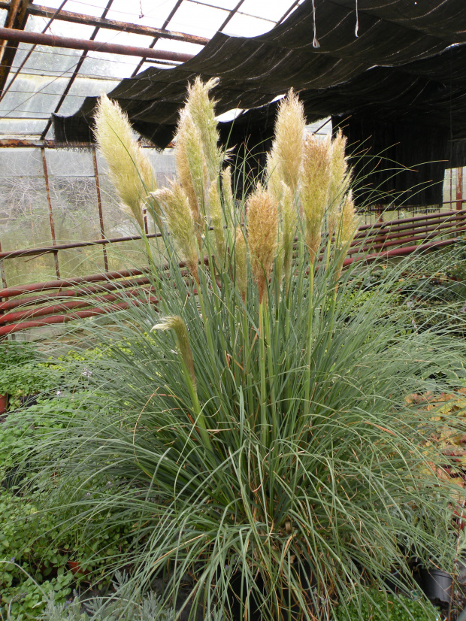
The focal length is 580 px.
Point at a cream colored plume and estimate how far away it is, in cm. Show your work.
Position in the image: (124, 158)
Edge pixels: (103, 95), (143, 228)
Size in pixels = √((143 - 103)² + (228 - 95)²) = 139 px
Physical size ≈ 47.9 cm
Depth = focal length · physical size / size in pixels = 580 · 47.9 / 139 = 199.9 cm
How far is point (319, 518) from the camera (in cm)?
201.7
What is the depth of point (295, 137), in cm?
198.3
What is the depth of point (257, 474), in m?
2.035
